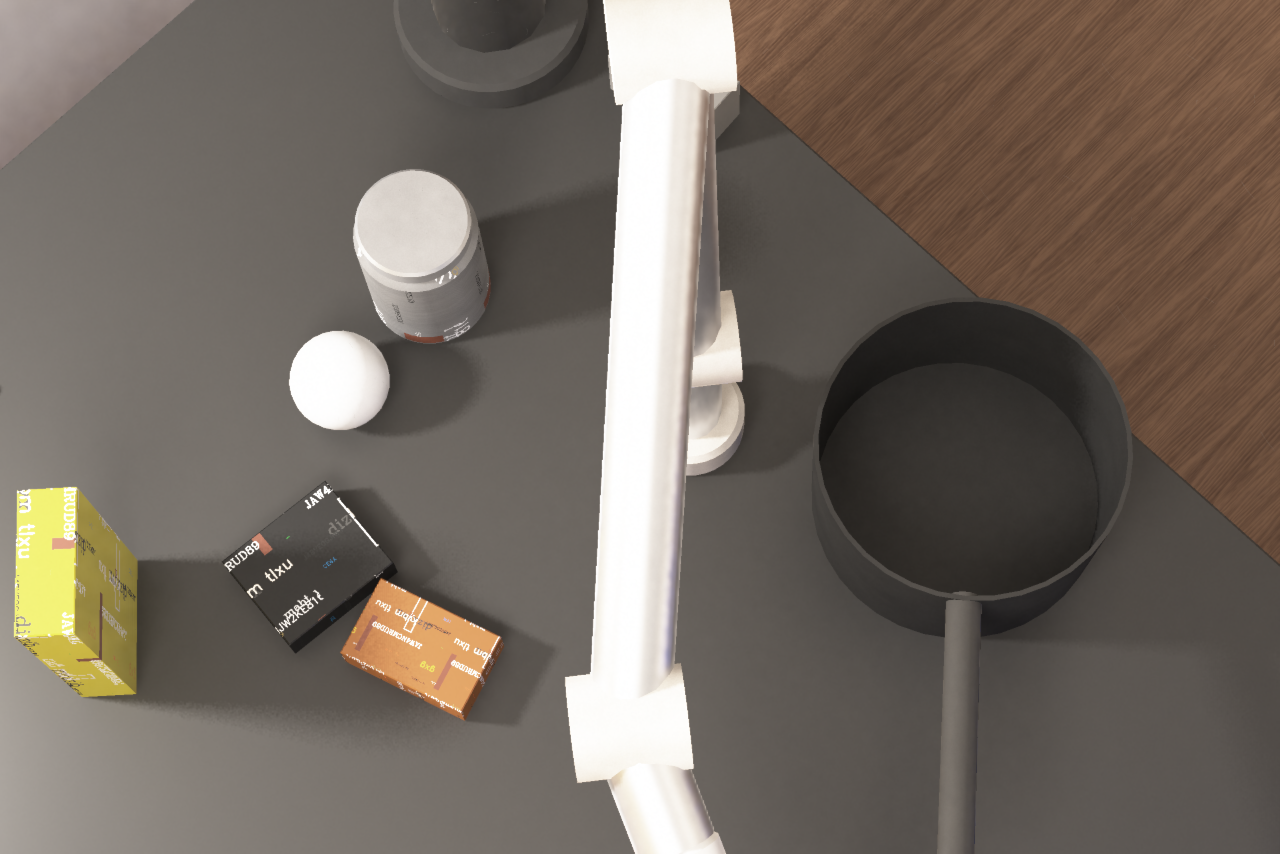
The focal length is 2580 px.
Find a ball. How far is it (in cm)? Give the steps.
Location: (339, 380)
Edges: (290, 380), (389, 380)
Size in the image = 389 − 290 = 99 px
Real size ≈ 6.5 cm
Distance from the camera = focal length × real size / size in the image = 2580 × 6.5 / 99 = 169.4 cm
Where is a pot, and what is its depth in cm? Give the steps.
Location: (967, 489)
Edges: (812, 507), (1048, 608)
Size in the image = √((1048 − 812)² + (608 − 507)²) = 257 px
Real size ≈ 16.5 cm
Distance from the camera = focal length × real size / size in the image = 2580 × 16.5 / 257 = 165.6 cm
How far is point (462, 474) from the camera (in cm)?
174.1
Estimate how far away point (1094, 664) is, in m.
1.69
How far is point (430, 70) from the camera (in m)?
1.80
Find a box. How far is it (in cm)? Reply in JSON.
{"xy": [75, 592], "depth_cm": 154.2}
